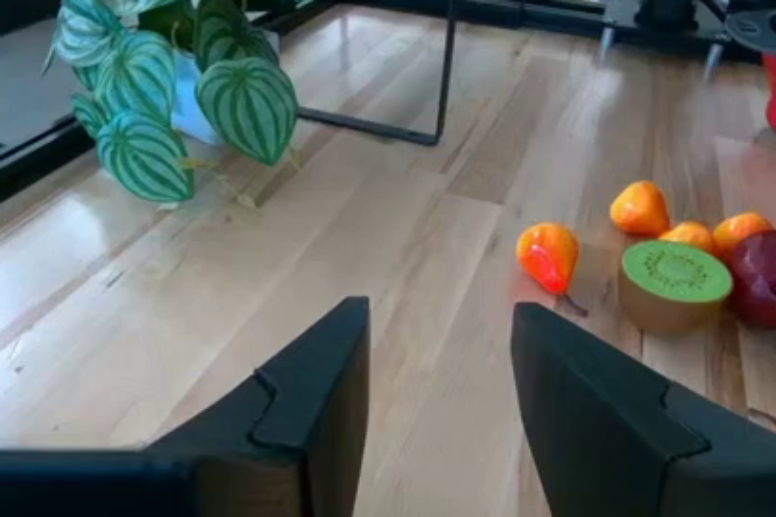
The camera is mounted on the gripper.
the dark red fruit depth (from camera): 28.6 cm.
the cut kiwi span across: 4.9 cm.
the cut kiwi camera depth: 28.1 cm.
